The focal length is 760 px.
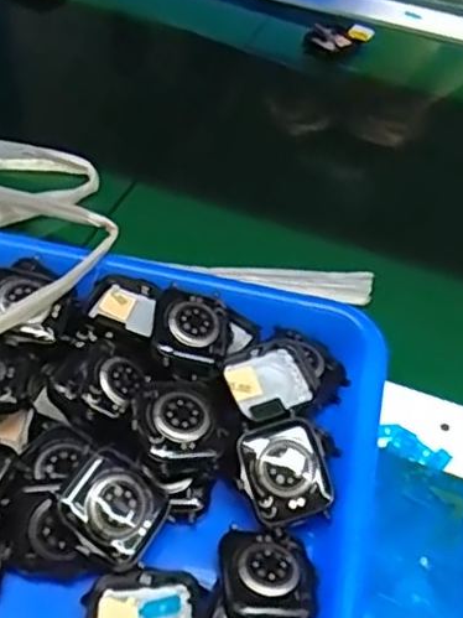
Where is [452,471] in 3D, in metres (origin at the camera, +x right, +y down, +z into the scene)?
(0.106, 0.077, 0.363)

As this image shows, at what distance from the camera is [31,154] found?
1.599 ft

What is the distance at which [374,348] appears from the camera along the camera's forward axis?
37.0 centimetres

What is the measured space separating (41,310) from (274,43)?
15.38 inches

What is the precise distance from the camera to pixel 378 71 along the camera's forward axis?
0.898 meters

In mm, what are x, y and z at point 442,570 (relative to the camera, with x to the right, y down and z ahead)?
(91, 112, 330)

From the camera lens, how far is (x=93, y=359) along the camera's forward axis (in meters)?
0.347

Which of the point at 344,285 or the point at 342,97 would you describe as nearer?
the point at 344,285

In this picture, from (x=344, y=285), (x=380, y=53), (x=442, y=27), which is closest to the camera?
(x=344, y=285)

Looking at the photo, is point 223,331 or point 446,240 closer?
point 223,331

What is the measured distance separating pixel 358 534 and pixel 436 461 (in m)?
0.073

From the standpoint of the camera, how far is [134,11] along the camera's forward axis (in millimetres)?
767

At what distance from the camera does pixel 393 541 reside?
337 mm

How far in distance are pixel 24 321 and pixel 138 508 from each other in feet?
0.337

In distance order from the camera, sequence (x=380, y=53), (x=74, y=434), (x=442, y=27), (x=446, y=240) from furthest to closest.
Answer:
(x=380, y=53) → (x=446, y=240) → (x=442, y=27) → (x=74, y=434)

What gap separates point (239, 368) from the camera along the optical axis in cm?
35.7

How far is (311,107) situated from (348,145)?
0.215 ft

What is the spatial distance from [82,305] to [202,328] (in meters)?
0.062

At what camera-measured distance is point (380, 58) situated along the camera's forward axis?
894mm

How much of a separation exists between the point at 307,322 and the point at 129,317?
90 millimetres

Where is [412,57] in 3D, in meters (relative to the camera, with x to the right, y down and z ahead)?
(0.220, -0.304, 0.894)

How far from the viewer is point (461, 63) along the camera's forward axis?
88.9cm
